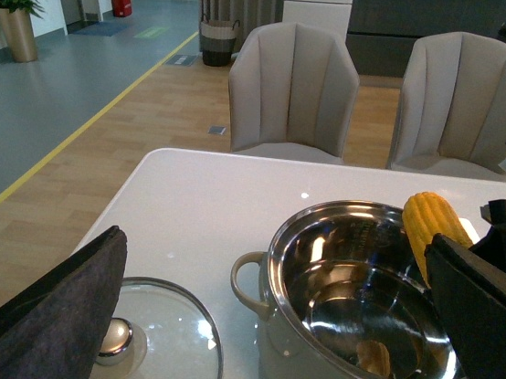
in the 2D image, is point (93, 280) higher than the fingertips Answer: no
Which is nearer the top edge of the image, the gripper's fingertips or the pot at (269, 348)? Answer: the gripper's fingertips
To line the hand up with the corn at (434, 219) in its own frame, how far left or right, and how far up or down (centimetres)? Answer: right 16.4 cm, then down 13.5 cm
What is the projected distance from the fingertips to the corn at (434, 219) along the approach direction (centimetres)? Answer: roughly 17.8 cm
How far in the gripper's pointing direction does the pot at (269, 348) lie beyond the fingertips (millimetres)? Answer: roughly 151 mm
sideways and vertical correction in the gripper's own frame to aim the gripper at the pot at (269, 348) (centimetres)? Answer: right 2.1 cm, then down 28.0 cm
